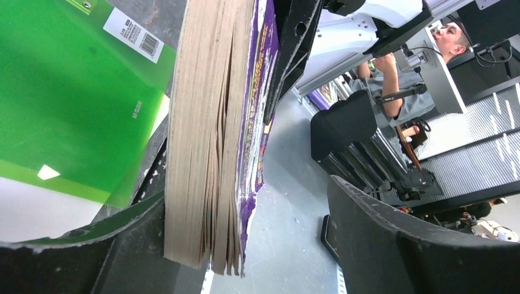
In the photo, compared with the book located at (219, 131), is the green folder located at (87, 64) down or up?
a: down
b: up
b: up
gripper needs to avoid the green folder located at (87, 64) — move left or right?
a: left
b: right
b: right
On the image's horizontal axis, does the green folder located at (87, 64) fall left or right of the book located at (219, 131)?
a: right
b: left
b: left
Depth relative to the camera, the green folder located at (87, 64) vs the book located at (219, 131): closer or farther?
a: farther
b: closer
a: farther
